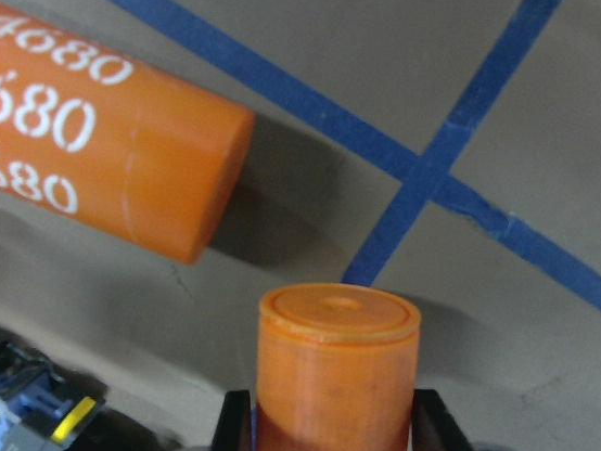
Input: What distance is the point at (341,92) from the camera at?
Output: Somewhere near 6.2 inches.
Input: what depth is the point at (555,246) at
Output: It's roughly 6.5 inches from the lens.
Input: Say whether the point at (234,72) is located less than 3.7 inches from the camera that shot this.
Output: No
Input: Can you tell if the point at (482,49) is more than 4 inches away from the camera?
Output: Yes
